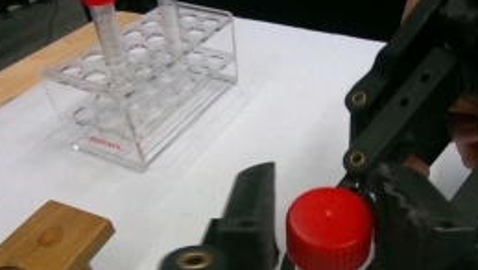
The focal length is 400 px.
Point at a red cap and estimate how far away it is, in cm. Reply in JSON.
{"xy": [327, 232], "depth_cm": 9.5}
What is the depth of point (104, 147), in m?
0.345
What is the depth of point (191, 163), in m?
0.335
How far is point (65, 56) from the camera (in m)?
0.509
